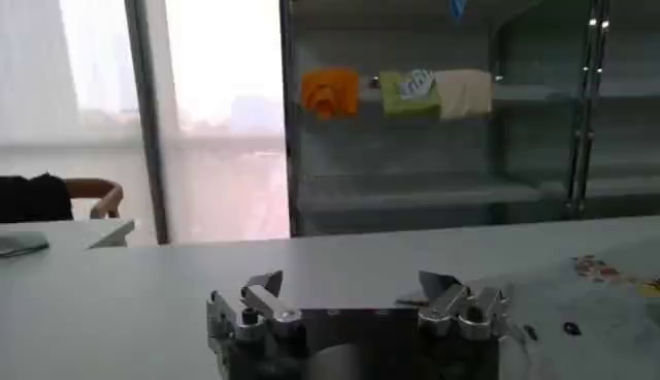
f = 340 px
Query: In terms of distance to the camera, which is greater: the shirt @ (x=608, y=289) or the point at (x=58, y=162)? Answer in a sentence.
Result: Of the two, the shirt @ (x=608, y=289) and the point at (x=58, y=162), the farther is the point at (x=58, y=162).
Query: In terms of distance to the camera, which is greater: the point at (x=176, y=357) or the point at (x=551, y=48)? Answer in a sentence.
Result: Of the two, the point at (x=176, y=357) and the point at (x=551, y=48), the farther is the point at (x=551, y=48).
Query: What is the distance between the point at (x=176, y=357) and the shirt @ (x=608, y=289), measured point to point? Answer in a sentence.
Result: The Euclidean distance from the point at (x=176, y=357) to the shirt @ (x=608, y=289) measures 0.50 metres.
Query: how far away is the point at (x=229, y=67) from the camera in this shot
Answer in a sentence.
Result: From the viewpoint of this photo, the point at (x=229, y=67) is 1.60 metres away.
